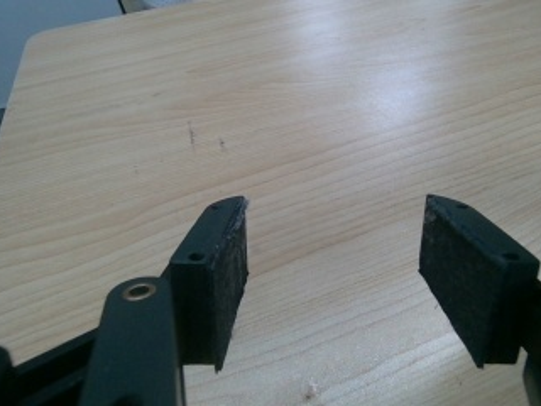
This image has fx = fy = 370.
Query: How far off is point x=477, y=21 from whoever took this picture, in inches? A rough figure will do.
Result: 14 in
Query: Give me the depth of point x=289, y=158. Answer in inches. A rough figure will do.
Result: 10 in
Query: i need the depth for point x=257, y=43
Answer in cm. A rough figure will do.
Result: 38 cm
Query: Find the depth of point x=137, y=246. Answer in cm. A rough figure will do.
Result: 22 cm
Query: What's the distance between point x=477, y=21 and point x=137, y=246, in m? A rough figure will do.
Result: 0.39 m
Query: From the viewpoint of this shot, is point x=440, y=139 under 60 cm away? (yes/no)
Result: Yes
